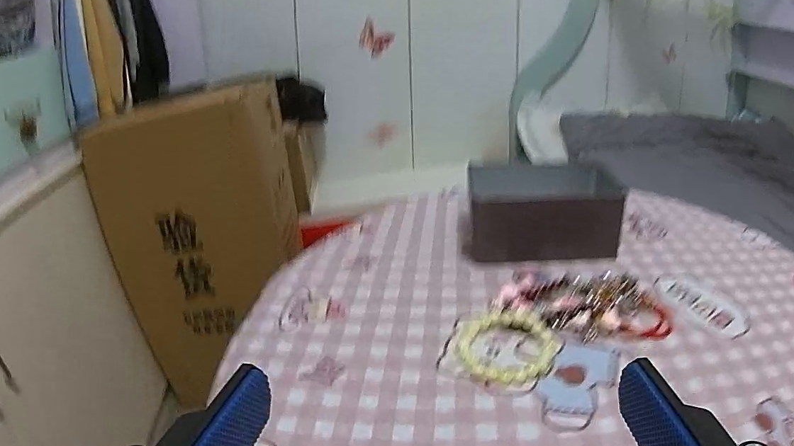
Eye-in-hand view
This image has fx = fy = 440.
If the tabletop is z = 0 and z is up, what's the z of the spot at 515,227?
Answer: 3.7 cm
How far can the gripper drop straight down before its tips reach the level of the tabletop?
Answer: 11.5 cm
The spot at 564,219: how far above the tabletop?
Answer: 4.4 cm
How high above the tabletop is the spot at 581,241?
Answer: 2.1 cm
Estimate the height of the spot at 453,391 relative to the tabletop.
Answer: 0.0 cm
